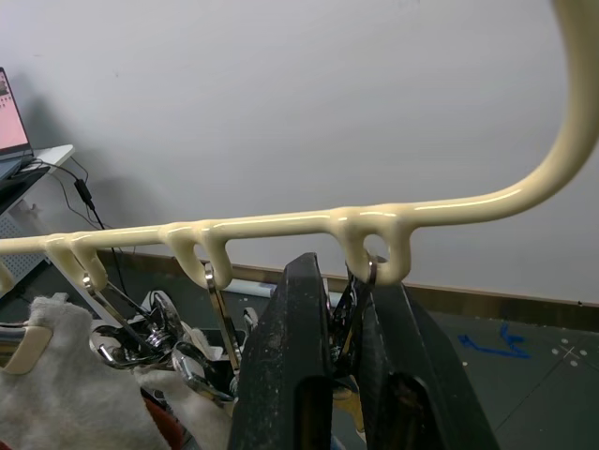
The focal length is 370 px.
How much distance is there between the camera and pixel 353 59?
2.402 feet

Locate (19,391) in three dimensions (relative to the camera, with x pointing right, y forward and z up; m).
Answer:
(-0.150, 0.197, -0.089)

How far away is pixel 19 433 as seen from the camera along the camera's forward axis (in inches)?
7.87

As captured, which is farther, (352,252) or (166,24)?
(166,24)

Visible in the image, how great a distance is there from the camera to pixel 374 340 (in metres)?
0.069

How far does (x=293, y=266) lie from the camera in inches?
3.33

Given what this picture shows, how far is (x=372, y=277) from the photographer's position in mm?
76

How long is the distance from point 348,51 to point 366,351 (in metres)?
0.755

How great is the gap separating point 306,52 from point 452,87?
0.300m

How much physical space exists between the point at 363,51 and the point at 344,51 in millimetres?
37

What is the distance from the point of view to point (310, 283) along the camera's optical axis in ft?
0.253

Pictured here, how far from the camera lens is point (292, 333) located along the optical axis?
0.215 ft

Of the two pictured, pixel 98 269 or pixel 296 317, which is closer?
pixel 296 317

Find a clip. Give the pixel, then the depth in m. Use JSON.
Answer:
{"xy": [358, 282], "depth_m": 0.079}

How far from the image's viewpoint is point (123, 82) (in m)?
0.922

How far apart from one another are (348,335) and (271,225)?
28 millimetres

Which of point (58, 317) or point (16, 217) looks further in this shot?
point (16, 217)

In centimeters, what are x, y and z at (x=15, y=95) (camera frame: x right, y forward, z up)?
(-83.1, 106.6, 38.0)
